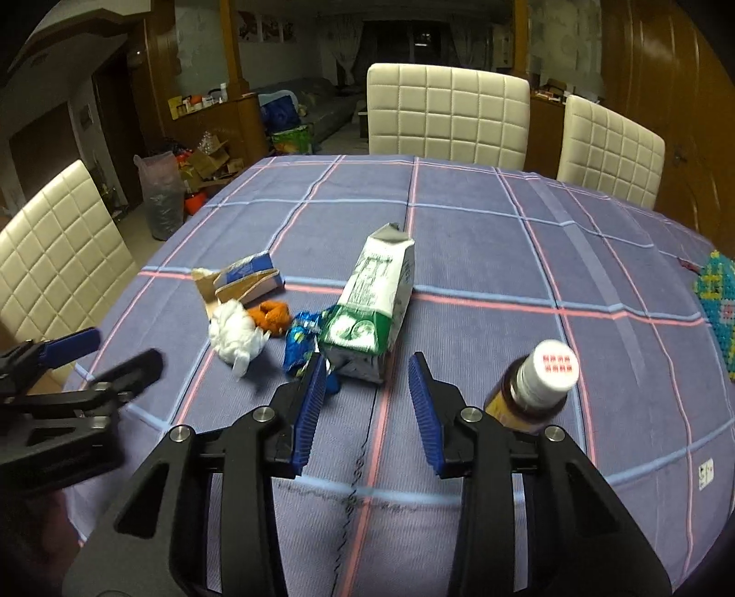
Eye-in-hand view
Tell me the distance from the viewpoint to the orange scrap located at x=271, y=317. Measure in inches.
approximately 8.4 inches
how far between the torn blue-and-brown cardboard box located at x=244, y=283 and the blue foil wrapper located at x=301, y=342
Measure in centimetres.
approximately 9.5 centimetres
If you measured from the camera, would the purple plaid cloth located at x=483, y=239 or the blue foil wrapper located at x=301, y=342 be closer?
the blue foil wrapper
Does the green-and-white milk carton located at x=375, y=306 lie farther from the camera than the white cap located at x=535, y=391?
yes
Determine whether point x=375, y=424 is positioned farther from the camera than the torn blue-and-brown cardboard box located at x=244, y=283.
no
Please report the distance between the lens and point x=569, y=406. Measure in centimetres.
approximately 16.3 centimetres
